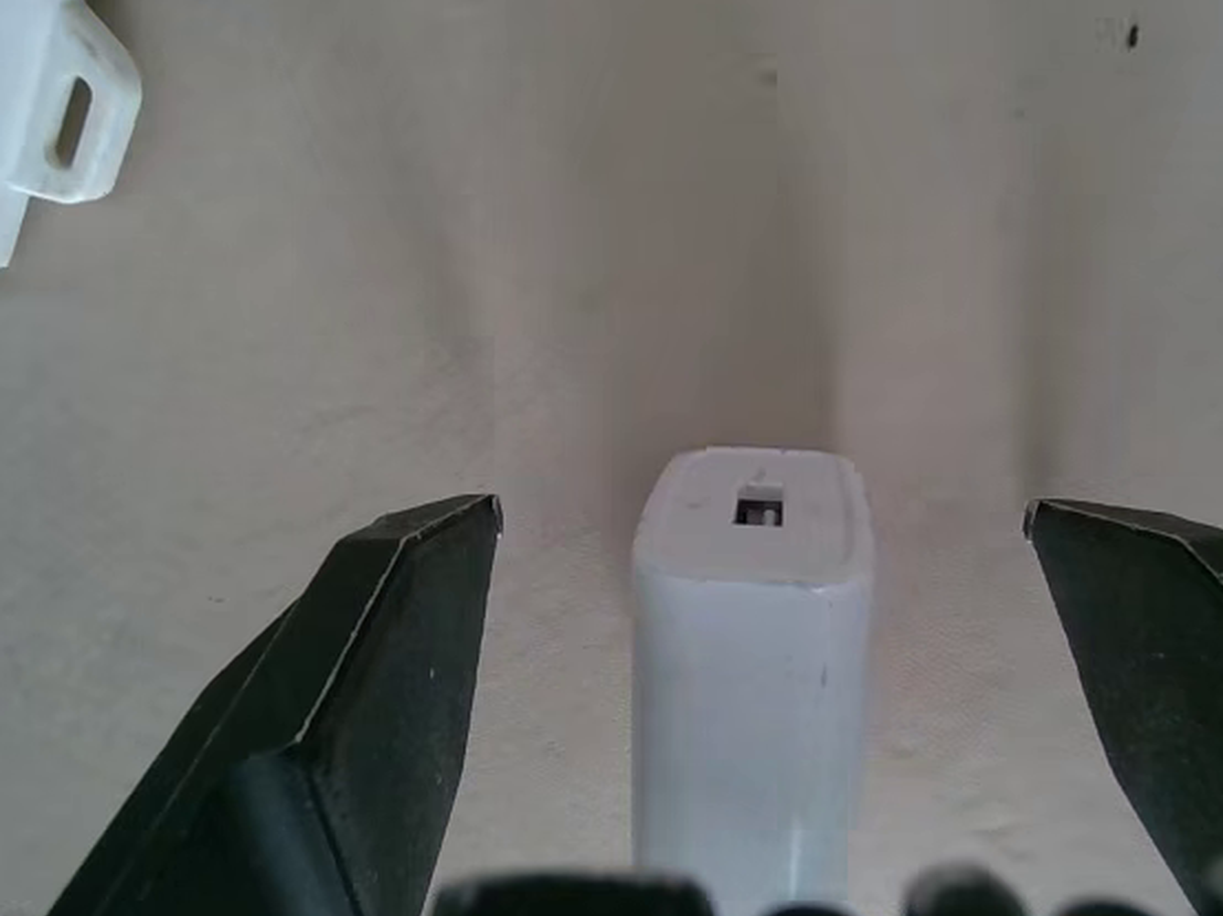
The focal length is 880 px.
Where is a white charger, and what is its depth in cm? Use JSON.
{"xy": [751, 663], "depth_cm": 7.5}
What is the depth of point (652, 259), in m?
0.108
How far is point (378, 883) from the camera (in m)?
0.066
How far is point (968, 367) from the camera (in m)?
0.107
